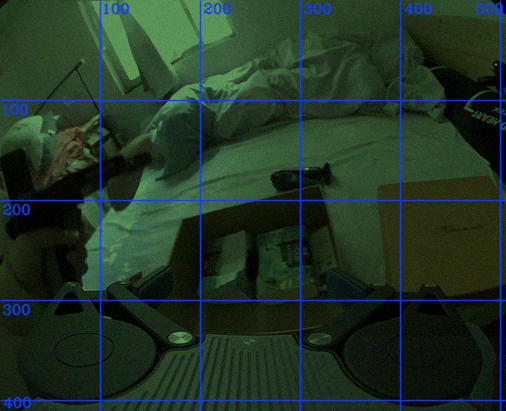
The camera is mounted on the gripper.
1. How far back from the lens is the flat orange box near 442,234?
Maybe 29 cm.
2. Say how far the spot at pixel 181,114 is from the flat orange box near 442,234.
That's roughly 94 cm.
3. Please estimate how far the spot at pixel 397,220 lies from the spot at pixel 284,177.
approx 31 cm
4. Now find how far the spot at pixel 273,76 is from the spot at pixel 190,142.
~48 cm
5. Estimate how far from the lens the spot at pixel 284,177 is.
That's 59 cm.
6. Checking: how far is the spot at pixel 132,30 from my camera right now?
Estimated at 99 cm.
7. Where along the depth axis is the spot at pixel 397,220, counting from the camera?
The spot at pixel 397,220 sits about 35 cm away.
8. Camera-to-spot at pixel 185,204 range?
Its depth is about 75 cm.
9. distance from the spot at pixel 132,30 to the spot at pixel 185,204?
It's about 122 cm.
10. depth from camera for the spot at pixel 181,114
Estimated at 88 cm.
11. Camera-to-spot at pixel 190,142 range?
I'd say 98 cm.
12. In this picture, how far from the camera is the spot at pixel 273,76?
About 95 cm from the camera.
